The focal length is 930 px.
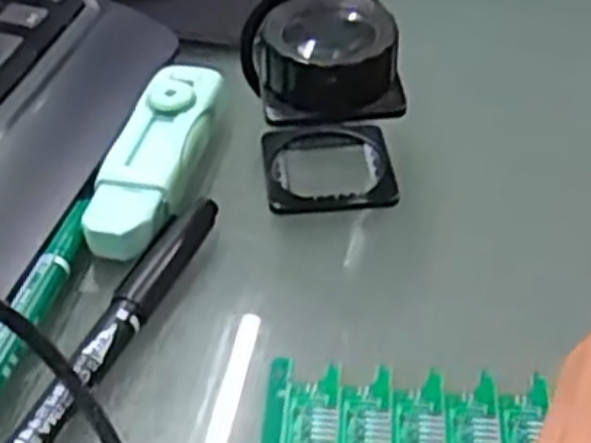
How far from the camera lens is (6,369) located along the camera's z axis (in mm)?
230

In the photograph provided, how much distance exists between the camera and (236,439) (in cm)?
22.4

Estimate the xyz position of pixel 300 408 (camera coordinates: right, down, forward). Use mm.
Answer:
(1, 46, 227)

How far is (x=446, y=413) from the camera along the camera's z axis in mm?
226

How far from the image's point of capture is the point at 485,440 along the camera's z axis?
220 millimetres

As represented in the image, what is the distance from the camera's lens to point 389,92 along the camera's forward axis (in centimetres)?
26.8

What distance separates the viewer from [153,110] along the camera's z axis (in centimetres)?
30.1

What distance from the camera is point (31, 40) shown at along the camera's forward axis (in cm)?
31.3

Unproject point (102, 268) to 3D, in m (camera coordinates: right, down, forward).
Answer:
(-0.056, 0.014, 0.268)

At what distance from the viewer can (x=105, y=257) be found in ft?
0.875

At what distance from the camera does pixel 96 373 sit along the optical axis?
22.8cm
